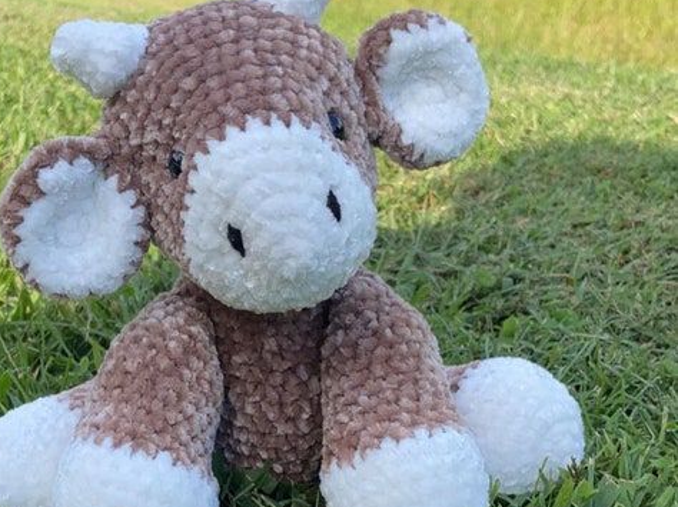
- I want to know how far the brown torso is from the camera.
1) 109.4 centimeters
2) 43.5 centimeters
3) 27.4 centimeters
4) 69.0 centimeters
- 4)
- Checking: how far is the white snout from my camera right now?
1) 59.5 centimeters
2) 34.5 centimeters
- 1)
- In this photo, does the toy's leg seen at [395, 432] lie less than 100 centimeters from the point the shot was taken from?
1) Yes
2) No
- 1)
